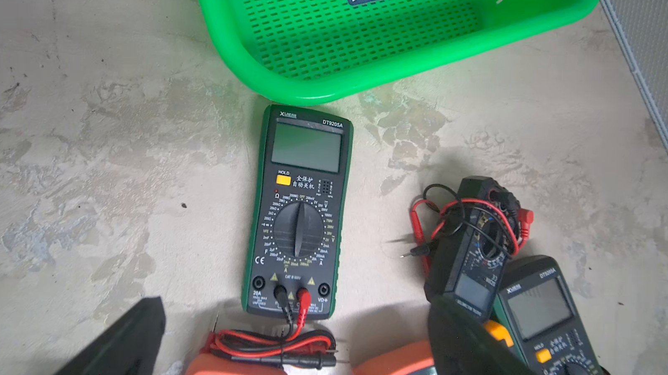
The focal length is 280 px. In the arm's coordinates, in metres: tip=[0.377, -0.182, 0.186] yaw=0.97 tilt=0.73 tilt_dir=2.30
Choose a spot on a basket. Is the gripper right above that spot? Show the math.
Basket: at (300, 92)
Going straight down, the gripper lands at: (264, 262)
Error right in the image ≈ 0.013 m
Error up in the image ≈ 0.107 m
Image right, in the arm's axes = (cos(yaw), sin(yaw)) = (cos(0.97), sin(0.97)) = (0.565, 0.825)
Image up, in the arm's axes = (-sin(yaw), cos(yaw)) = (-0.825, 0.565)
Move = error right · image right + error up · image up = 0.013 · (0.565, 0.825) + 0.107 · (-0.825, 0.565) = (-0.081, 0.071) m
New position = tip + move = (0.377, -0.182) + (-0.081, 0.071) = (0.296, -0.111) m
Distance to move = √((-0.081)² + 0.071²) = 0.108 m
Lined up (within 0.02 m)? 0.108 ≥ 0.02, so no
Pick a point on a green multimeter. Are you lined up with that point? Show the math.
Green multimeter: at (298, 212)
Going straight down, the gripper lands at: (264, 262)
Error right in the image ≈ 0.028 m
Error up in the image ≈ 0.037 m
Image right, in the arm's axes = (cos(yaw), sin(yaw)) = (cos(0.97), sin(0.97)) = (0.565, 0.825)
Image up, in the arm's axes = (-sin(yaw), cos(yaw)) = (-0.825, 0.565)
Move = error right · image right + error up · image up = 0.028 · (0.565, 0.825) + 0.037 · (-0.825, 0.565) = (-0.015, 0.044) m
New position = tip + move = (0.377, -0.182) + (-0.015, 0.044) = (0.362, -0.138) m
Distance to move = √((-0.015)² + 0.044²) = 0.046 m
Lined up (within 0.02 m)? 0.046 ≥ 0.02, so no
